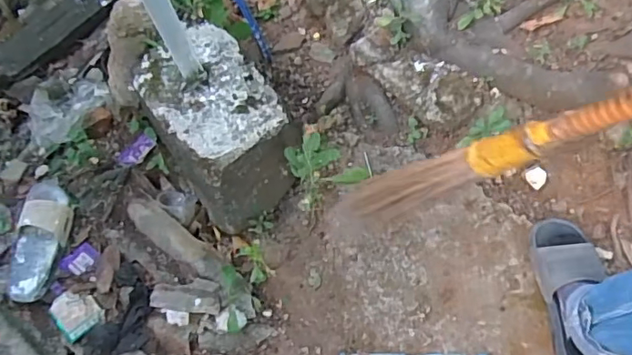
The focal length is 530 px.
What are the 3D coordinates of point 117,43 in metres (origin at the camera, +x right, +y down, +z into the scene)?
(-0.458, -0.309, 1.215)

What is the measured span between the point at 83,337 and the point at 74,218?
255mm

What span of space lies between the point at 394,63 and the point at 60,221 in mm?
800

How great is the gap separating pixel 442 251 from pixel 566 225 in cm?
24.0

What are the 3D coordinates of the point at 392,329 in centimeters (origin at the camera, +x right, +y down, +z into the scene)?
(15.2, 30.1, 104.3)

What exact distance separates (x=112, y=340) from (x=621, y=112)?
959mm

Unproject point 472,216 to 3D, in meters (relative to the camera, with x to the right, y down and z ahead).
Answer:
(0.324, 0.080, 1.094)

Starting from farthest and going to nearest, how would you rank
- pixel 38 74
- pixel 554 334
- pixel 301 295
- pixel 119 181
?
pixel 38 74 → pixel 119 181 → pixel 301 295 → pixel 554 334

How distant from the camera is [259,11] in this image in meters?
1.34

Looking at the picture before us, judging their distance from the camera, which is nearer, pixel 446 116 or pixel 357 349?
pixel 357 349

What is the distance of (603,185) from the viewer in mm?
1122

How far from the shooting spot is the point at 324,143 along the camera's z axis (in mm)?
1203

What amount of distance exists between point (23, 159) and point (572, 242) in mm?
1217

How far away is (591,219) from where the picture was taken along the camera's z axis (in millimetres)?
1100

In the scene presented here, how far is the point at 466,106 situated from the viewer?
1.14 meters

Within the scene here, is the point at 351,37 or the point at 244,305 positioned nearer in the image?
the point at 244,305

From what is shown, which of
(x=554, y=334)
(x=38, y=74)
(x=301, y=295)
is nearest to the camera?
(x=554, y=334)

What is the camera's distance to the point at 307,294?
110.4cm

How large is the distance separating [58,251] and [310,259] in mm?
539

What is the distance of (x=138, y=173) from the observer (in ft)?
4.07

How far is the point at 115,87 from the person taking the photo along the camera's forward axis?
3.965ft

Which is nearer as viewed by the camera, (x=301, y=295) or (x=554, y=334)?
(x=554, y=334)

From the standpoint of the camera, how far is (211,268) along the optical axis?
1108mm
